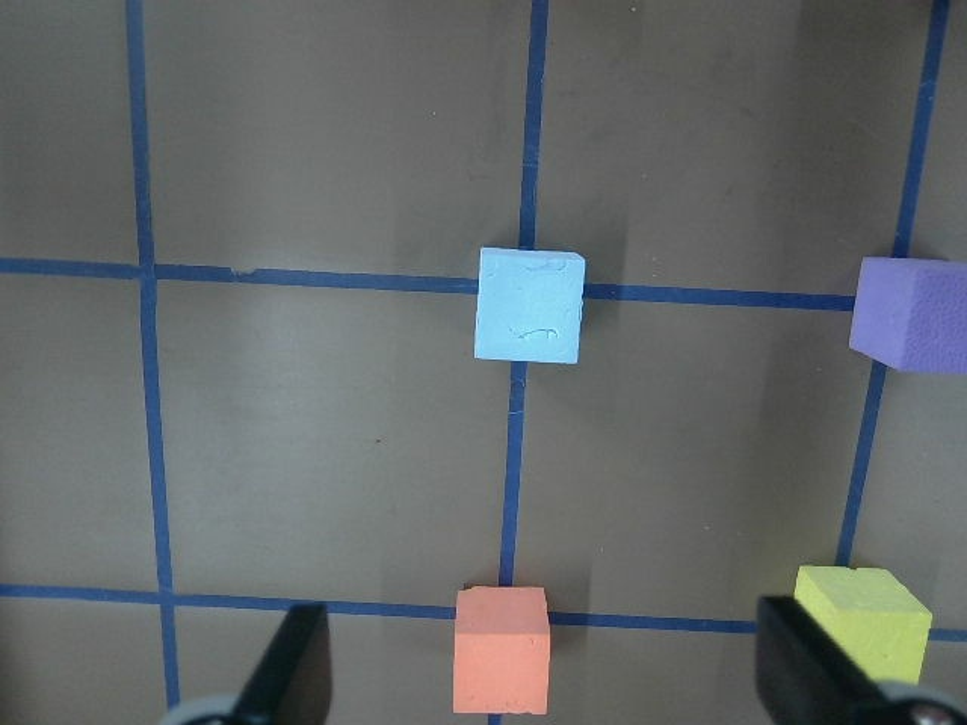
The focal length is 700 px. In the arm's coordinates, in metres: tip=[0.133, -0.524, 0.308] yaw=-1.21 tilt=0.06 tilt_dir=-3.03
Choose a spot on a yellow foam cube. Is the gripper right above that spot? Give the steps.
Yellow foam cube: pixel (871, 615)
Going straight down, the gripper lands at: (512, 370)
Offset right in the picture ≈ 0.221 m
Offset up in the picture ≈ -0.152 m
Picture right, in the arm's axes = (cos(yaw), sin(yaw)) = (cos(-1.21), sin(-1.21)) = (0.353, -0.936)
Picture up, in the arm's axes = (-sin(yaw), cos(yaw)) = (0.936, 0.353)
Move = offset right × picture right + offset up × picture up = 0.221 × (0.353, -0.936) + (-0.152) × (0.936, 0.353) = (-0.064, -0.261) m
Goal = tip + move = (0.133, -0.524) + (-0.064, -0.261) = (0.069, -0.785) m
Distance to move = √((-0.064)² + (-0.261)²) = 0.269 m
Lined up (within 0.02 m)? 0.269 ≥ 0.02, so no
